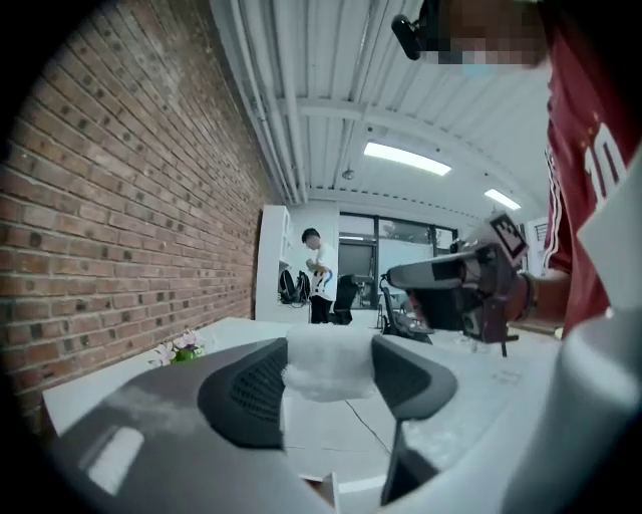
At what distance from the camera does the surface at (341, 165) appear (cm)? about 216.5 centimetres
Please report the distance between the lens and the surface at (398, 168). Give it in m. about 2.060 metres
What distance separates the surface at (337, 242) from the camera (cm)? about 290.9 centimetres
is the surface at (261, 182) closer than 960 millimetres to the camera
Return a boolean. false
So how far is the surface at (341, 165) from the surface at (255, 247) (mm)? about 1803 millimetres
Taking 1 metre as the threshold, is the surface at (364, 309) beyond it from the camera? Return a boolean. true
